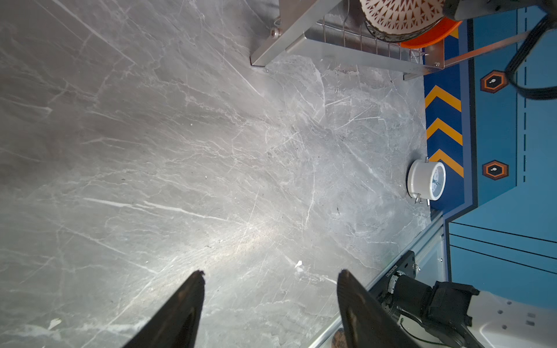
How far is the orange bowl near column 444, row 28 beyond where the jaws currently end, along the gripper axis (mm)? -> 291
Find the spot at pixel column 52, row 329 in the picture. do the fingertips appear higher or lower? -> higher
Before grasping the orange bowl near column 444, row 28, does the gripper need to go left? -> no
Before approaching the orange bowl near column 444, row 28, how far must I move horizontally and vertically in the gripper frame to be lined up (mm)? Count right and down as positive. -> [260, -135]
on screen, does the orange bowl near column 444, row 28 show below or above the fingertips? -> above
